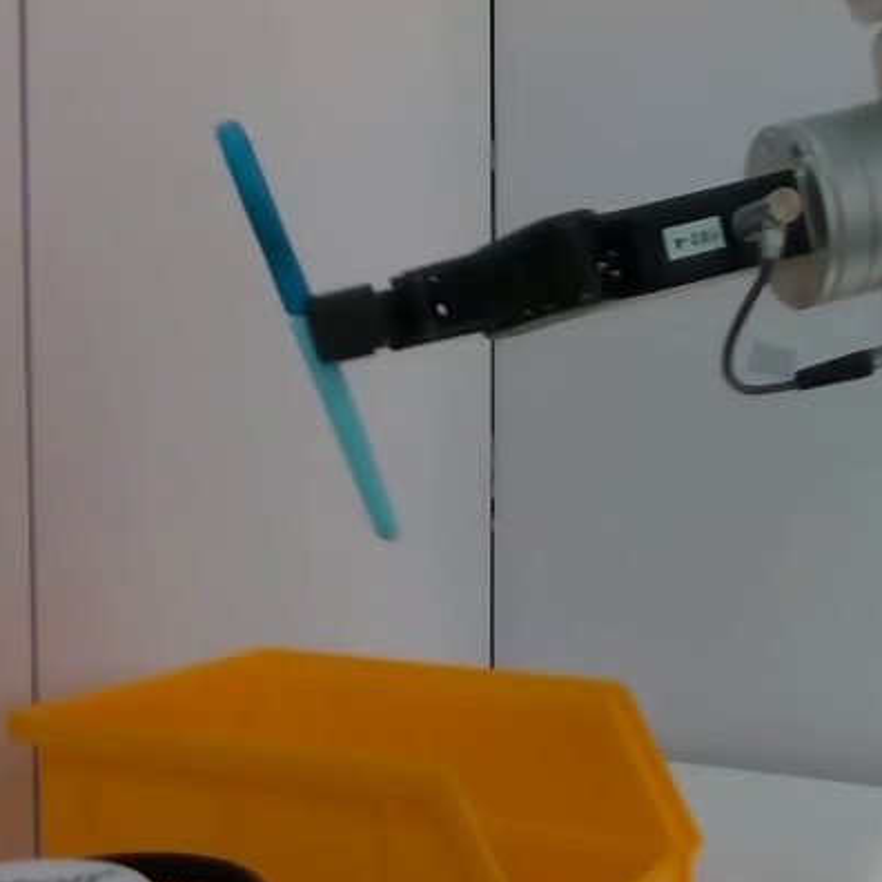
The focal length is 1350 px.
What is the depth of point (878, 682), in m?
0.855
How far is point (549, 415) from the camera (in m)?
0.923
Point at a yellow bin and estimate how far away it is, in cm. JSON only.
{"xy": [346, 800], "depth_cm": 43.5}
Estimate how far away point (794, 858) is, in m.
0.698
